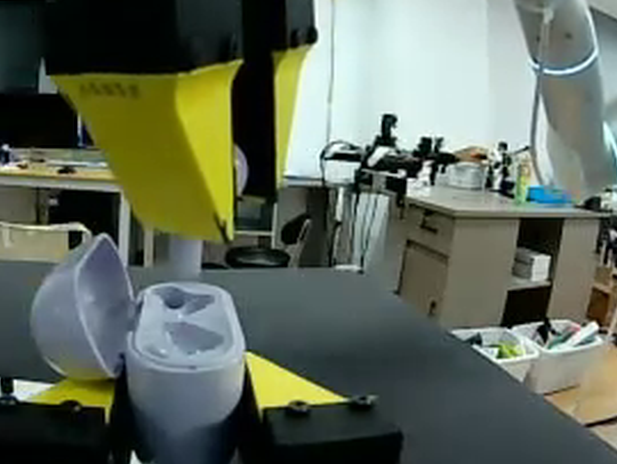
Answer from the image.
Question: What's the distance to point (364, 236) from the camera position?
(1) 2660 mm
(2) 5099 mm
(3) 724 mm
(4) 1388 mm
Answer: 1

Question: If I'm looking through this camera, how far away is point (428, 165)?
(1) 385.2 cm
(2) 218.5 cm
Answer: 2

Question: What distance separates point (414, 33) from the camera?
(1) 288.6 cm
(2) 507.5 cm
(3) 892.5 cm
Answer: 1

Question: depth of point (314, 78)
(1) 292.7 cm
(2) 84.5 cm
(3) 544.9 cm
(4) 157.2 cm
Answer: 1

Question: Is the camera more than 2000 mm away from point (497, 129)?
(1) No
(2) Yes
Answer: 2

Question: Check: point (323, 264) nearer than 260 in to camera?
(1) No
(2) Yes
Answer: 2

